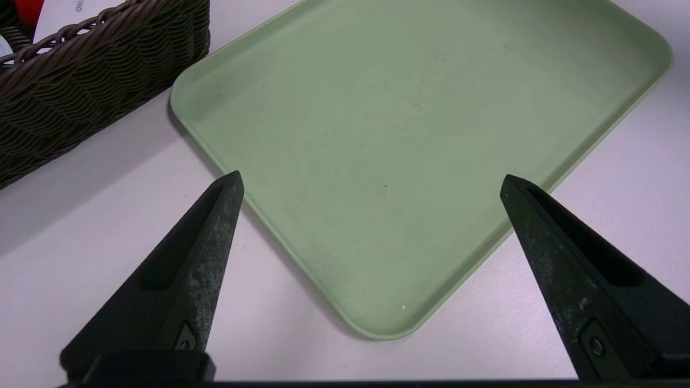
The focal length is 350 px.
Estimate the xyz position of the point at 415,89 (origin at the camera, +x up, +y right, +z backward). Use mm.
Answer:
(93, 61, -300)

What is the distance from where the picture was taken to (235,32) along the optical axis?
321mm

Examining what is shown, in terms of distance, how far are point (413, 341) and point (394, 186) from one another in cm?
11.0

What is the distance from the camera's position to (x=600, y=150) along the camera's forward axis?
28.5 centimetres

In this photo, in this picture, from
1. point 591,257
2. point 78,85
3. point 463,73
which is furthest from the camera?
point 463,73

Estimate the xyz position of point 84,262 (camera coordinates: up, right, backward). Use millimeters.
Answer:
(-46, -183, -243)

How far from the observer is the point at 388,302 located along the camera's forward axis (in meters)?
0.236

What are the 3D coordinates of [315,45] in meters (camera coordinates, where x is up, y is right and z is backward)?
(0.137, -0.026, -0.315)

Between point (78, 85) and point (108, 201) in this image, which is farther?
point (108, 201)

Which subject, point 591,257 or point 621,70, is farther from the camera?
point 621,70

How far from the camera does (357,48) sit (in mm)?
315

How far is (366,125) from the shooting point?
0.938ft

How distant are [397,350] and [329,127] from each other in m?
0.174

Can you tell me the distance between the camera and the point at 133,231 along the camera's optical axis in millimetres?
252

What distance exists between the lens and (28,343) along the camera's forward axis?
223 mm

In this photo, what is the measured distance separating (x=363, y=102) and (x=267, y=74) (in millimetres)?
87

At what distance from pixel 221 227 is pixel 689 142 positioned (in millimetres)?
380

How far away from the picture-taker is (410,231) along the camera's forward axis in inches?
10.00

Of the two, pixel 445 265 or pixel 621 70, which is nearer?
pixel 445 265

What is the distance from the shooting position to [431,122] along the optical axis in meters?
0.288

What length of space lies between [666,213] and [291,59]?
32.8 centimetres

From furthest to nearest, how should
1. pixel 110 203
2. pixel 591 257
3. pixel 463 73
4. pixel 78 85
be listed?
pixel 463 73 > pixel 110 203 > pixel 78 85 > pixel 591 257

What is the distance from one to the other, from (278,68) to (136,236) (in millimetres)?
179
